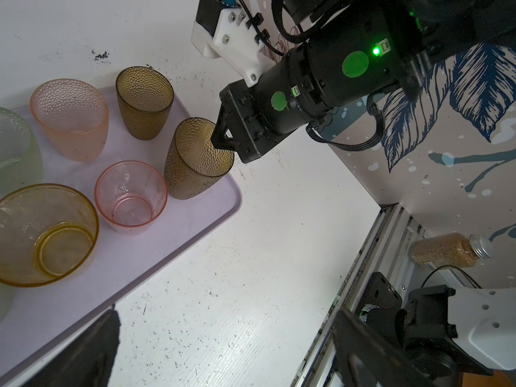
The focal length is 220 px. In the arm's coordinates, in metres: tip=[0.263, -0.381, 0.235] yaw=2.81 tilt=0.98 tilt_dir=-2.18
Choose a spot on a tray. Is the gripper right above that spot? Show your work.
Tray: pixel (211, 219)
Spot straight below the gripper: (158, 315)
Gap right in the image ≈ 0.066 m
Gap up in the image ≈ 0.124 m
Image right, in the arm's axes = (cos(yaw), sin(yaw)) = (cos(2.81), sin(2.81)) = (-0.946, 0.326)
Image up, in the arm's axes = (-sin(yaw), cos(yaw)) = (-0.326, -0.946)
Move = gap right × image right + gap up × image up = 0.066 × (-0.946, 0.326) + 0.124 × (-0.326, -0.946) = (-0.103, -0.096) m
New position = tip + move = (0.263, -0.381) + (-0.103, -0.096) = (0.160, -0.477) m
Distance to move = √((-0.103)² + (-0.096)²) = 0.141 m
Lined up (within 0.02 m)? 0.141 ≥ 0.02, so no
